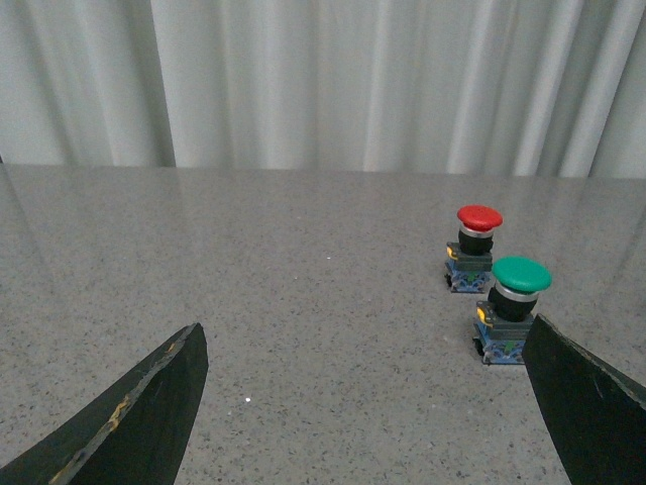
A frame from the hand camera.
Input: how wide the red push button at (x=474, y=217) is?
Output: 3.5 cm
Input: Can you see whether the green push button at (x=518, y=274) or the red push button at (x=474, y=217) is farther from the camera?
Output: the red push button
